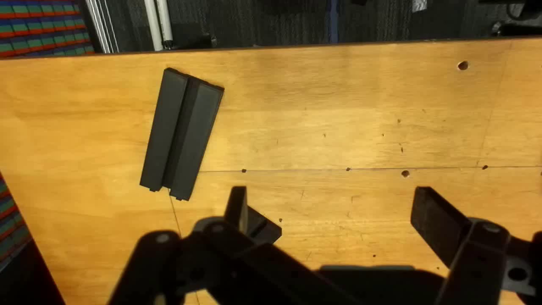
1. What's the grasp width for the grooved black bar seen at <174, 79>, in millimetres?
25 millimetres
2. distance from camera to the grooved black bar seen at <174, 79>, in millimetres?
323 millimetres
